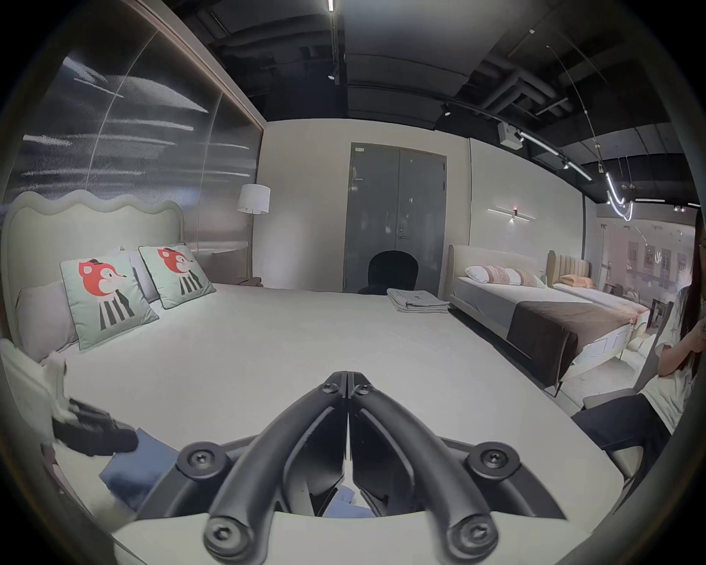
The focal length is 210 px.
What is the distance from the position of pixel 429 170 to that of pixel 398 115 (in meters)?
0.956

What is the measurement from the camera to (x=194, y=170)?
4.518 feet

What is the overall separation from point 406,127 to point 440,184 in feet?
3.401

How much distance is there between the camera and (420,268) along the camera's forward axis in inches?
116.72

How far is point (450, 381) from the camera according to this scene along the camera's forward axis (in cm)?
48.4

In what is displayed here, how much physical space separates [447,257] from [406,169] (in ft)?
4.702

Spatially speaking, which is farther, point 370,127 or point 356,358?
point 370,127

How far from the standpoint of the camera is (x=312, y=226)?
2.813 meters

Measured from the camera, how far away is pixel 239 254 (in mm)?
2486

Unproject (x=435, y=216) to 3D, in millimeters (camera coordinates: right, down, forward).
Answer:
(1211, -987, 2805)

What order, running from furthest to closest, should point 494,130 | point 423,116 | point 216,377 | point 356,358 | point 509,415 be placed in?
point 494,130 > point 423,116 > point 356,358 > point 216,377 > point 509,415

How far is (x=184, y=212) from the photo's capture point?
54.17 inches

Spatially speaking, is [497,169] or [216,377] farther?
[497,169]

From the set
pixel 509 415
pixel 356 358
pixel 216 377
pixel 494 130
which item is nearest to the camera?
pixel 509 415

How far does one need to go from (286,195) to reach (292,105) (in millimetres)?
1609

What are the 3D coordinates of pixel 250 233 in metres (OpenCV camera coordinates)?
(-1.481, -0.718, 2.727)

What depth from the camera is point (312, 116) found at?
2.492 meters

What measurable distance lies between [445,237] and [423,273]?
651 millimetres

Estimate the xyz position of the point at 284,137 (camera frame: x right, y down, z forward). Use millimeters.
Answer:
(-1044, -2216, 2549)

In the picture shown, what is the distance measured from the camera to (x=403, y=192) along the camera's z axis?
2739mm

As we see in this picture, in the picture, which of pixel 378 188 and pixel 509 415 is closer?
pixel 509 415

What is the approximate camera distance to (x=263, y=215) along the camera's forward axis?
2.767m

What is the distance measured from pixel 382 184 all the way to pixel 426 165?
2.478 feet
